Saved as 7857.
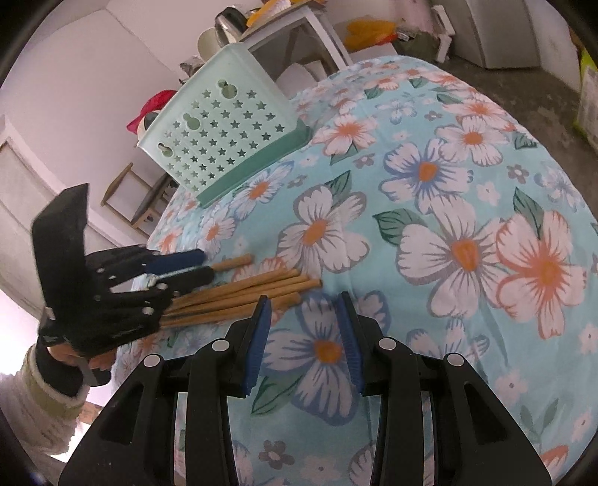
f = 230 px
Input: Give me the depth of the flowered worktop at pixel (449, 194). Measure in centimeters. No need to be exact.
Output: about 11 centimetres
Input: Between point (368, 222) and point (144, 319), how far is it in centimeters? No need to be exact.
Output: about 16 centimetres
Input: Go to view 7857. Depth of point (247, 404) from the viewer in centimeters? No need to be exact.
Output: about 10 centimetres
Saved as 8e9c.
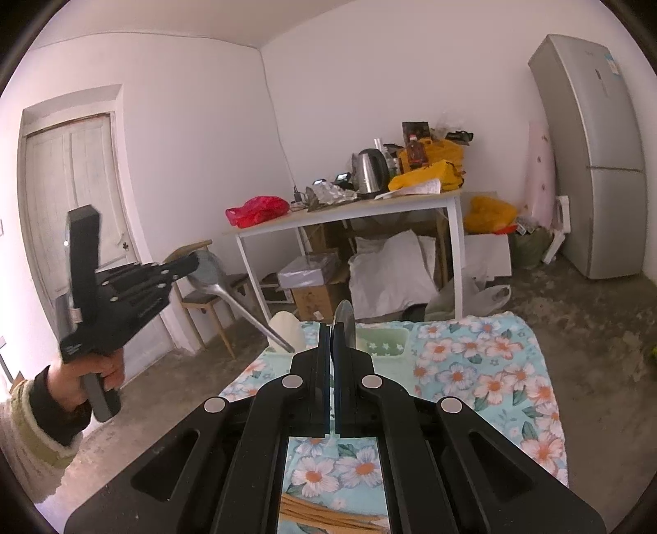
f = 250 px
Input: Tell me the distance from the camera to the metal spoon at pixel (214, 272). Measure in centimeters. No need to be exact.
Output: about 26 centimetres
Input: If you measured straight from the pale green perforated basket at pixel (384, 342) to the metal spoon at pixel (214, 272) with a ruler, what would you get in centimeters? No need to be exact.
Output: about 22 centimetres
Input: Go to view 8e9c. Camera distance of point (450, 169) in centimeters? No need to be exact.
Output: about 75 centimetres
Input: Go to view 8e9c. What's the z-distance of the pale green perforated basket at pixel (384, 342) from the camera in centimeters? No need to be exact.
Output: about 29 centimetres
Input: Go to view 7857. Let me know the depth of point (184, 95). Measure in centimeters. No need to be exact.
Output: about 18 centimetres
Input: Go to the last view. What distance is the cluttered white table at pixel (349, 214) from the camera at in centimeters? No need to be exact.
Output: about 95 centimetres
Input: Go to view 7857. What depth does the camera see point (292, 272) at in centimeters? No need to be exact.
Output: about 14 centimetres
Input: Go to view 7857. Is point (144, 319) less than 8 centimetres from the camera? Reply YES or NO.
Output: NO
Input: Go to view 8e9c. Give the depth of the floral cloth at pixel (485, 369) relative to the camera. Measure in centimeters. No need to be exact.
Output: about 33 centimetres
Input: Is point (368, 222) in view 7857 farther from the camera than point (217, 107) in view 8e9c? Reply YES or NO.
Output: NO
